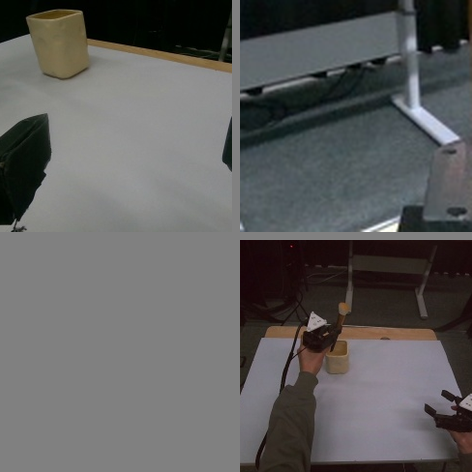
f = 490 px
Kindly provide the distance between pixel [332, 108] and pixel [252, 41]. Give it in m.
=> 0.49 m
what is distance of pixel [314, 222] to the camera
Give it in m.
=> 1.41 m
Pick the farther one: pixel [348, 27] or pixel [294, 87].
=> pixel [294, 87]
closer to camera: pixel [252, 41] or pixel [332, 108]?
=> pixel [252, 41]
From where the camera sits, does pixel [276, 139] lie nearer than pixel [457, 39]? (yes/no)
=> yes
